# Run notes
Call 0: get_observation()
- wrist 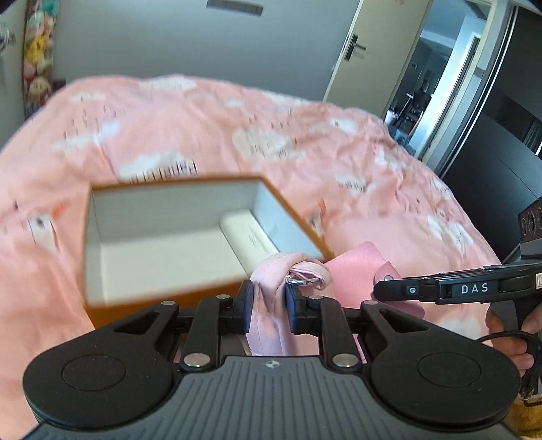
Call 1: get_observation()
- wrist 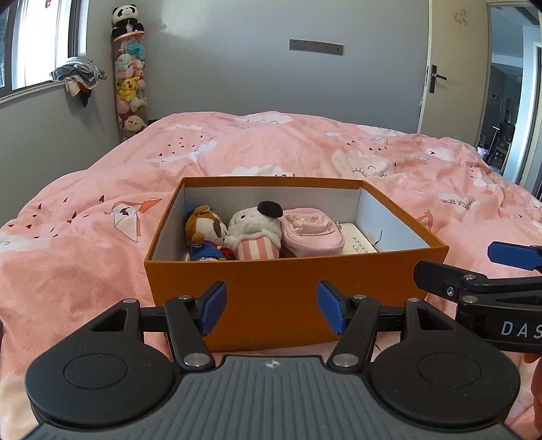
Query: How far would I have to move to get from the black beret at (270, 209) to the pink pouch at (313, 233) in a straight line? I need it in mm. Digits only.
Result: 68
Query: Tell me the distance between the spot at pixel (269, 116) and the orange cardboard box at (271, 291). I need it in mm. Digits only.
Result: 1041
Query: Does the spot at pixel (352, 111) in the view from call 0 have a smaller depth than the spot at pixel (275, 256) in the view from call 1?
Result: no
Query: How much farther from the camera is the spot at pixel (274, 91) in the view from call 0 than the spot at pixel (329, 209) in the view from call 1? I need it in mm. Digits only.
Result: 1435
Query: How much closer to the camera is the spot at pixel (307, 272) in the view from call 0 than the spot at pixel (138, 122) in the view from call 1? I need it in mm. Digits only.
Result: 1563
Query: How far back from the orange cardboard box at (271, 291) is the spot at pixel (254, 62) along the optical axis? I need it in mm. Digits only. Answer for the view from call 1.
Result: 1418
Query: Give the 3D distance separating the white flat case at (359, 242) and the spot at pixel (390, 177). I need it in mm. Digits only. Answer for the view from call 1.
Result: 311
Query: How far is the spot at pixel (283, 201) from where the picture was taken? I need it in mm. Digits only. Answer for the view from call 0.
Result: 404
